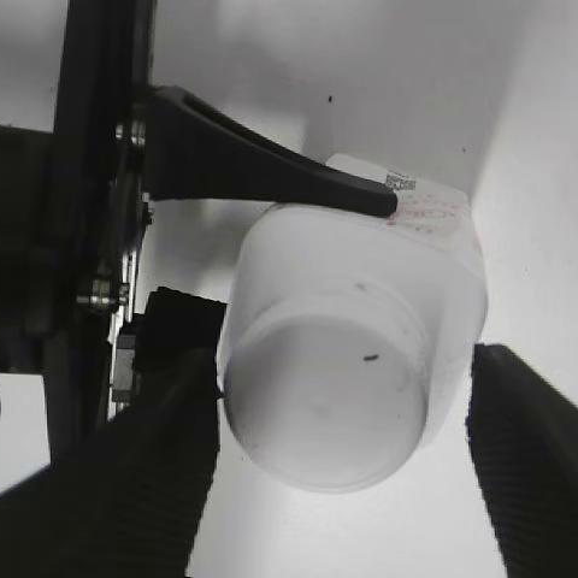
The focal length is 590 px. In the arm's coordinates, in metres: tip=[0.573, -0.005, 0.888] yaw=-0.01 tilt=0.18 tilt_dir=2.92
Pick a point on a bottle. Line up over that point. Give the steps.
Bottle: pixel (354, 322)
Where the gripper would land: (345, 390)
Error right in the picture ≈ 0.003 m
Error up in the picture ≈ 0.020 m
Picture right, in the arm's axes = (cos(yaw), sin(yaw)) = (cos(-0.01), sin(-0.01)) = (1.000, -0.010)
Picture up, in the arm's axes = (-sin(yaw), cos(yaw)) = (0.010, 1.000)
Move = error right * picture right + error up * picture up = 0.003 * (1.000, -0.010) + 0.020 * (0.010, 1.000) = (0.003, 0.020) m
New position = tip + move = (0.573, -0.005) + (0.003, 0.020) = (0.576, 0.015) m
Length of the move = sqrt(0.003^2 + 0.020^2) = 0.02022 m
Lined up already (within 0.02 m)? 0.02022 >= 0.02, so no
